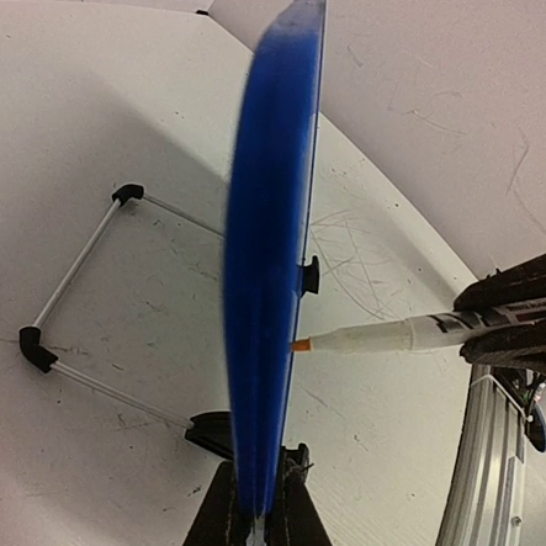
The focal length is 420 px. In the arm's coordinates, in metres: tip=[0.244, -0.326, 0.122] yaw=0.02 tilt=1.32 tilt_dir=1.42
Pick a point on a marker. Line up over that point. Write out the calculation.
Marker: pixel (420, 333)
Spot straight below the gripper: (118, 529)
Offset right in the image ≈ 0.034 m
Offset up in the image ≈ 0.036 m
Image right, in the arm's axes = (cos(yaw), sin(yaw)) = (cos(0.02), sin(0.02)) = (1.000, 0.020)
Image up, in the arm's axes = (-sin(yaw), cos(yaw)) = (-0.020, 1.000)
Move = offset right × image right + offset up × image up = 0.034 × (1.000, 0.020) + 0.036 × (-0.020, 1.000) = (0.033, 0.037) m
Target = tip + move = (0.244, -0.326) + (0.033, 0.037) = (0.277, -0.289) m
Distance to move = √(0.033² + 0.037²) = 0.050 m
Lined up before the move (within 0.02 m)? 0.050 ≥ 0.02, so no
